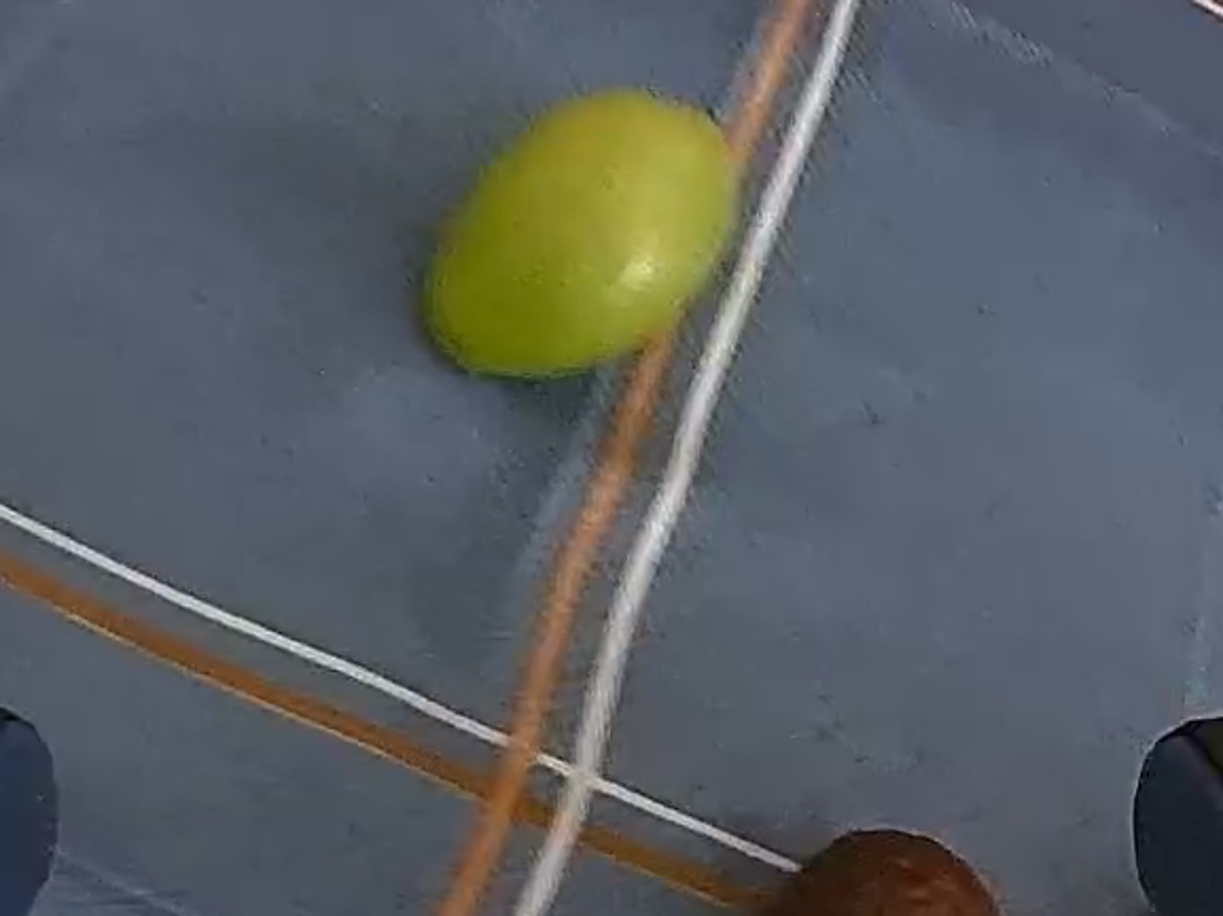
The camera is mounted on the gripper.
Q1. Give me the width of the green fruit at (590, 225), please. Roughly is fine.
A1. The real-world width of the green fruit at (590, 225) is close to 3 cm.

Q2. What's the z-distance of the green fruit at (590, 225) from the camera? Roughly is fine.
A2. From the viewpoint of this photo, the green fruit at (590, 225) is 18 cm away.

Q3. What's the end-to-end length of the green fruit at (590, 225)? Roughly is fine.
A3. Lengthwise, the green fruit at (590, 225) comes in at around 5 cm.

